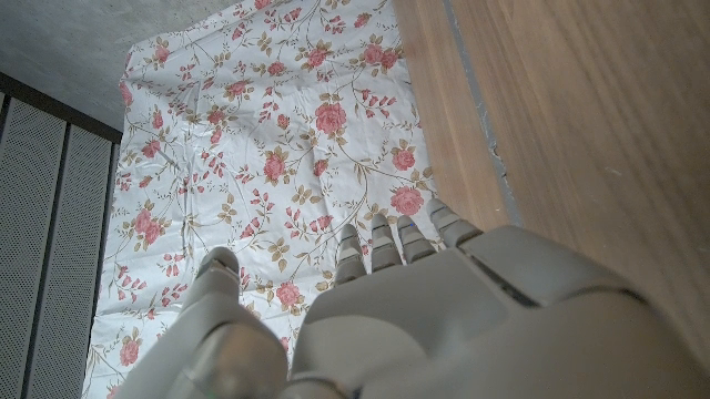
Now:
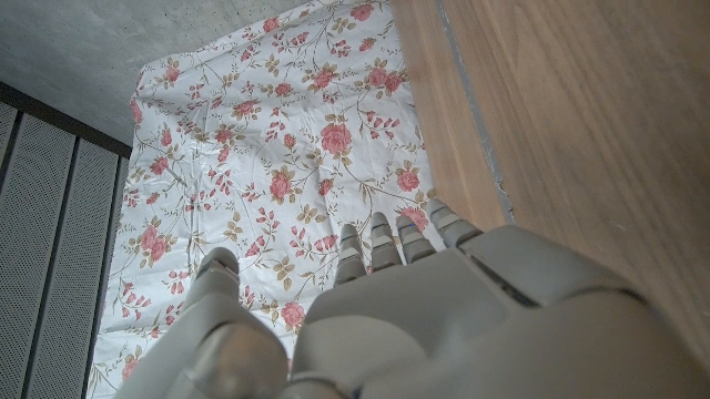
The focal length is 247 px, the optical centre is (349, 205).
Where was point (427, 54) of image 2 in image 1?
[423, 24]
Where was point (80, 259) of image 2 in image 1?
[76, 247]
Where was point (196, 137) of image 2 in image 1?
[188, 119]
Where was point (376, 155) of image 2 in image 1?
[372, 135]
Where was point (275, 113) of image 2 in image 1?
[268, 93]
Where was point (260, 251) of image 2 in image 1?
[254, 232]
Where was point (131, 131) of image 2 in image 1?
[122, 115]
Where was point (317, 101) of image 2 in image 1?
[311, 80]
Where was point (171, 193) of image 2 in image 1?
[164, 176]
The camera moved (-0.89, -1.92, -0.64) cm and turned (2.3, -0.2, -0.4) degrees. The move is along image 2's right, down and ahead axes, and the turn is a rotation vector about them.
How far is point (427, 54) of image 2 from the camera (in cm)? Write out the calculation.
In image 1: (423, 24)
Lens distortion: small, but non-square pixels can throw off triangulation
Depth: about 41.0 cm
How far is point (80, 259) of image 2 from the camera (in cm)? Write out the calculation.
In image 1: (76, 247)
Lens distortion: small
Without the rotation = (76, 247) rotated by (-2.3, 0.2, 0.4) degrees = (76, 255)
Shift in x = 76 - 80 = -4 px, too small to triangulate
Depth: about 114.3 cm
